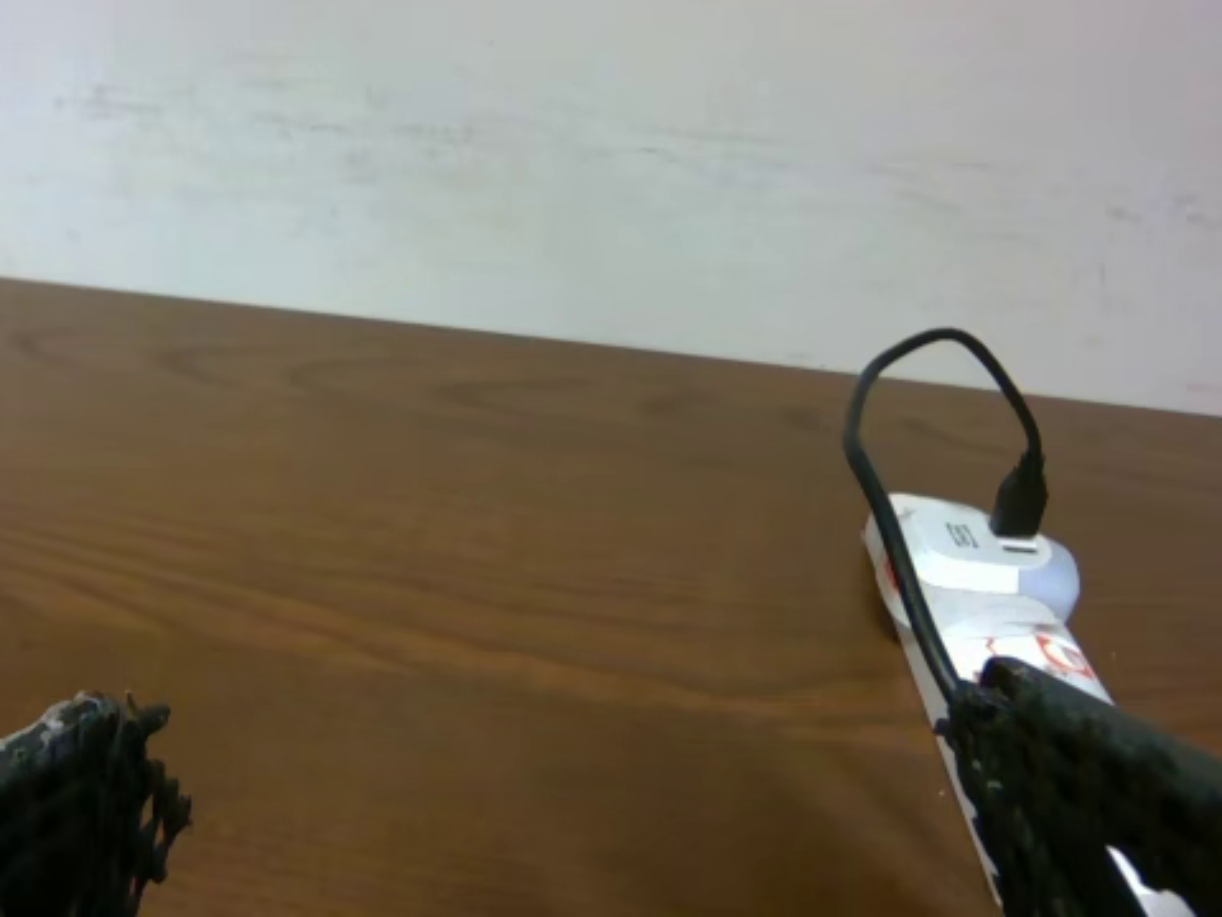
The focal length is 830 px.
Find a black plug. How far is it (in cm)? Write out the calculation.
Pixel: (1024, 495)
Opposite edges: (1011, 536), (1034, 453)
Size in pixels = √((1034 − 1011)² + (536 − 453)²) = 86 px
Real size ≈ 3.3 cm
Distance = focal length × real size ÷ size in pixels = 830 × 3.3 ÷ 86 = 31.8 cm
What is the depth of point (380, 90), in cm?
54.9
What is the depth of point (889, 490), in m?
0.444
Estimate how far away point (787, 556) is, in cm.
39.3
